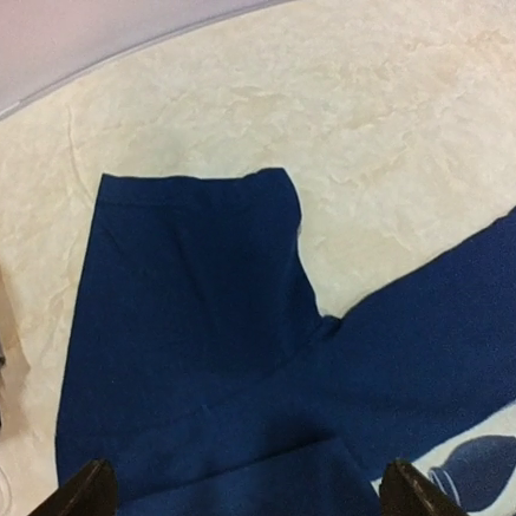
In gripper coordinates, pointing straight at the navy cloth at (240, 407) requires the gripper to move down.
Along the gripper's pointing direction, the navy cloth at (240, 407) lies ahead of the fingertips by 133 millimeters.
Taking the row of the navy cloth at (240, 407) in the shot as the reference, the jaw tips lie below it.
